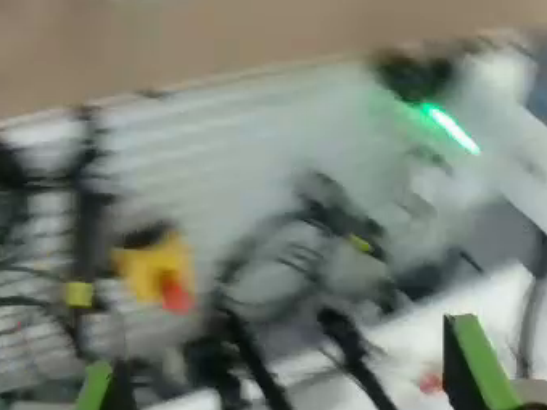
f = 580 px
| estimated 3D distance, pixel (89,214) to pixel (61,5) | 12 inches |
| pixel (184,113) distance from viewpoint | 25 inches |
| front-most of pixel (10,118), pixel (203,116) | Pixel (10,118) |
